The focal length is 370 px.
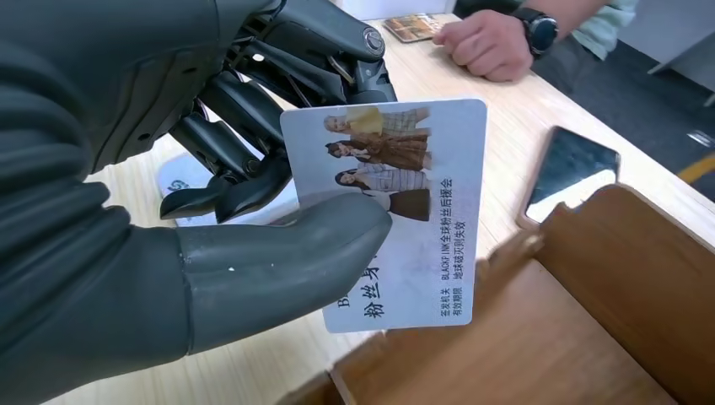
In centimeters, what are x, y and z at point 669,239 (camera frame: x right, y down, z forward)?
(11.6, 1.2, 13.4)

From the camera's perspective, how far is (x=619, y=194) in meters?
0.14

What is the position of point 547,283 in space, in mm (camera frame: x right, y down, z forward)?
(98, 40, 188)

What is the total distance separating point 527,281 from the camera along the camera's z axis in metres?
0.19

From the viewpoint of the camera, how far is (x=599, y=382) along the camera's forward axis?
0.16m

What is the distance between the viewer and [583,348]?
169mm

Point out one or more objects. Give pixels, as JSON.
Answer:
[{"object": "card", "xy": [405, 212]}]

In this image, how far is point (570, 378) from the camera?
164 mm

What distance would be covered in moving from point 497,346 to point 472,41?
0.39 metres

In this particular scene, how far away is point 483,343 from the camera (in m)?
0.18

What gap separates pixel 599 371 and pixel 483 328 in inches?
2.05

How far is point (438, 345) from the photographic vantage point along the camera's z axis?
0.18 metres

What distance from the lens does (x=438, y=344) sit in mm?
181
